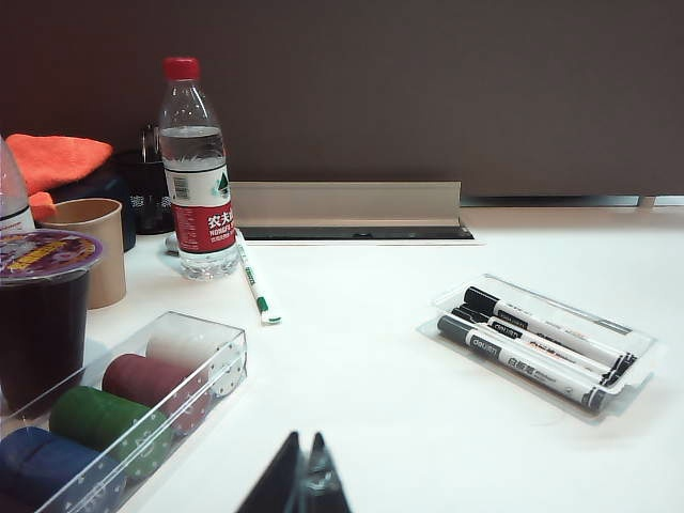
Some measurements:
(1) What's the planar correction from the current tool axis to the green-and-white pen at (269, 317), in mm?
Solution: 70 mm left and 191 mm down.
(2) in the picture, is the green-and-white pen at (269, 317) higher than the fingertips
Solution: Yes.
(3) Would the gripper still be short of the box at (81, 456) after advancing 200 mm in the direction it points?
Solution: No.
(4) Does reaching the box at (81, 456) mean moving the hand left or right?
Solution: Left.
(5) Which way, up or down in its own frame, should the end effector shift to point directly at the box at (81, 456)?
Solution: Down.
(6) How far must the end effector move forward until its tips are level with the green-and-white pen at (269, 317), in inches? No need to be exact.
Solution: 12 in.
